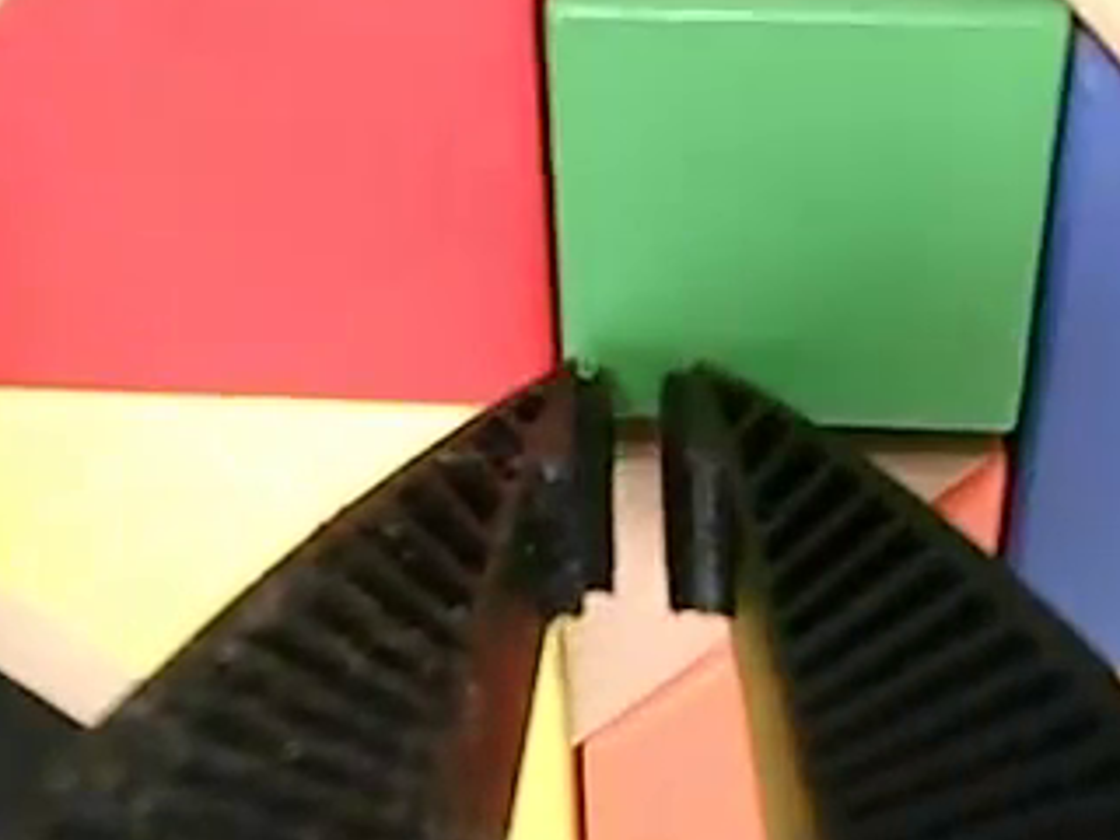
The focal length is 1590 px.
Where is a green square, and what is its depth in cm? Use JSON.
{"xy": [796, 145], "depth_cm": 11.6}
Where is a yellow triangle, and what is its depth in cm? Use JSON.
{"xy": [120, 512], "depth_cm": 13.8}
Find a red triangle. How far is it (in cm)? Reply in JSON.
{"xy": [229, 159], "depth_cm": 11.9}
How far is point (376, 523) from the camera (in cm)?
10.7
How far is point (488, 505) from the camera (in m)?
0.112
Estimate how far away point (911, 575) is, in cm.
10.3
